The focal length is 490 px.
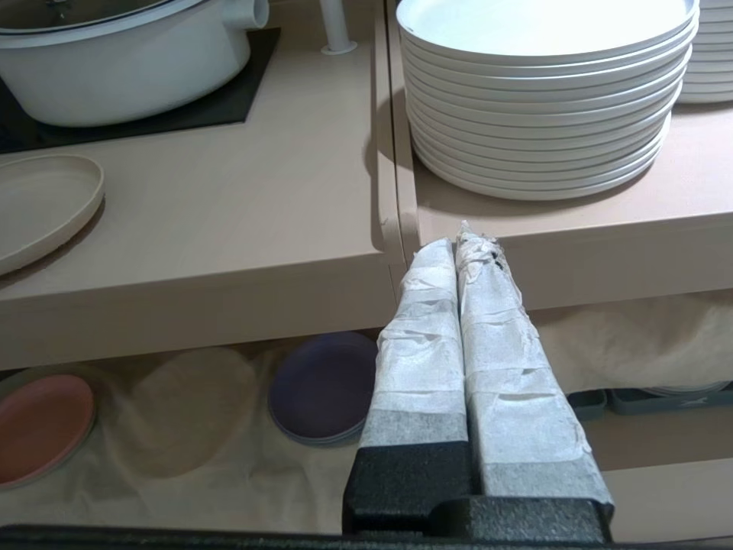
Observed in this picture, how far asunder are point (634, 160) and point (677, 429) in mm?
544

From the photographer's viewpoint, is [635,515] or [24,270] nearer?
[24,270]

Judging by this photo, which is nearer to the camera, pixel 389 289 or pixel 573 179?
pixel 573 179

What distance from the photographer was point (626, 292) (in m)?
0.41

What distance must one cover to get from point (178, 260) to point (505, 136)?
28.3 cm

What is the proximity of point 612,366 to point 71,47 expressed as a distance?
772 millimetres

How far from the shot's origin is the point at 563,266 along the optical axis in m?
0.39

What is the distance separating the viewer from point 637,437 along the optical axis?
71.7 cm

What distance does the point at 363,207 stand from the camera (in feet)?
1.43

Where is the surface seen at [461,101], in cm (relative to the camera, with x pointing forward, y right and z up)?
(36.0, 7.2, 12.9)

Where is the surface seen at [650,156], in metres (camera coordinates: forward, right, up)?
(0.392, 0.242, 0.101)

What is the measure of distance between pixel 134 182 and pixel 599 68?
460 mm

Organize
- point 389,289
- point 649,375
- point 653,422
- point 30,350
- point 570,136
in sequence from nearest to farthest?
1. point 570,136
2. point 389,289
3. point 30,350
4. point 649,375
5. point 653,422

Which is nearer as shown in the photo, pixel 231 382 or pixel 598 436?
pixel 598 436

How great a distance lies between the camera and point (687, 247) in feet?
1.25

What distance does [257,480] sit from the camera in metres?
0.75

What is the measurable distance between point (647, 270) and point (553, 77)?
0.19 m

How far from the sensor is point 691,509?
2.575 feet

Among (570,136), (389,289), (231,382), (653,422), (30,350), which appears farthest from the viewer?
(231,382)

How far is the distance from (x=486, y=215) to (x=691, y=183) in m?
0.18

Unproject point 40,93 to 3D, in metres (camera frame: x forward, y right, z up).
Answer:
(0.631, -0.394, 0.220)

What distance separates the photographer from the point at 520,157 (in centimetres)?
36.6

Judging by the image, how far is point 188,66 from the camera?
2.080ft
